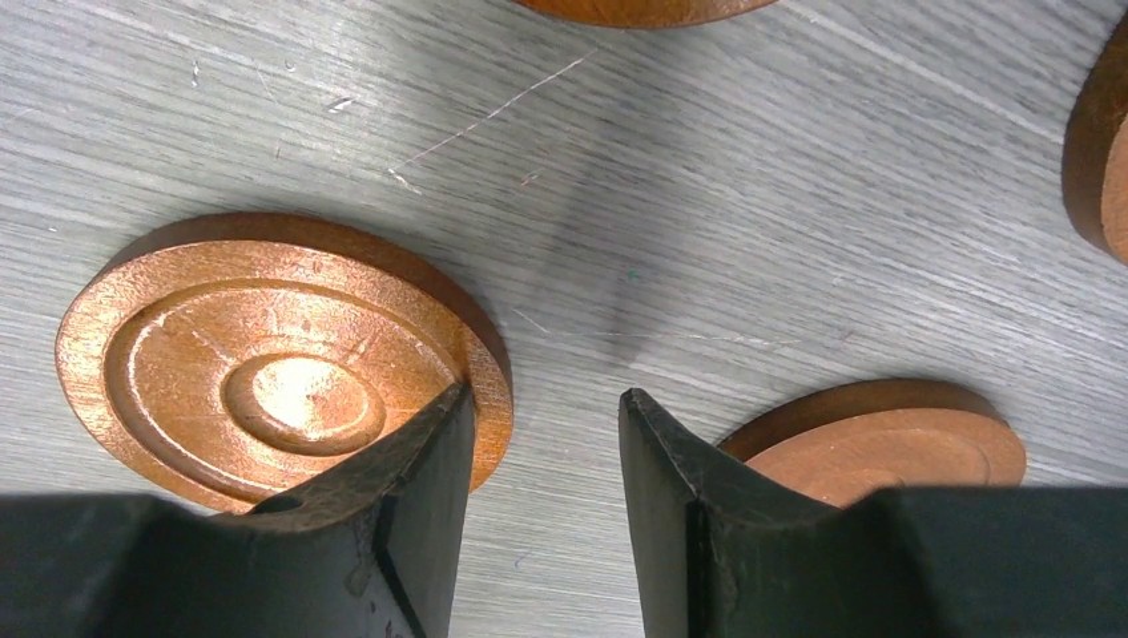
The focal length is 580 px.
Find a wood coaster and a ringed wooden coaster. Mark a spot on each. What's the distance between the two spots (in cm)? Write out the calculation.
Wood coaster: at (264, 332), depth ≈ 13.2 cm
Ringed wooden coaster: at (1094, 160), depth ≈ 11.5 cm
Offset in the image plane ≈ 18.0 cm
Depth offset = 13.2 − 11.5 = 1.7 cm
Distance = √(offset in the image plane² + depth offset²) = √(18.0² + 1.7²) = 18.1 cm
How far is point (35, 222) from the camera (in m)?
0.120
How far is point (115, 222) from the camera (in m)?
0.121
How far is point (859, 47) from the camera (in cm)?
10.5
